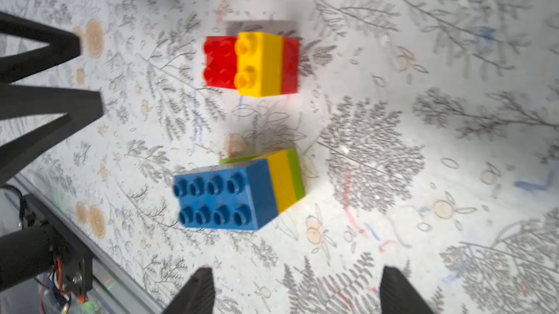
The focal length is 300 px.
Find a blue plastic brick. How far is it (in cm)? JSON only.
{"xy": [226, 195], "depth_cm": 16.2}
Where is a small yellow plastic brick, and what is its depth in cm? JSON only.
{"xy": [258, 79], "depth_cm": 15.5}
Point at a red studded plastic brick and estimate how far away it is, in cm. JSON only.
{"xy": [220, 68], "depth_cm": 19.3}
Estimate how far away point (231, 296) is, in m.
0.24
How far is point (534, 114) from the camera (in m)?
0.13
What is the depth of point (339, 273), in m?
0.18
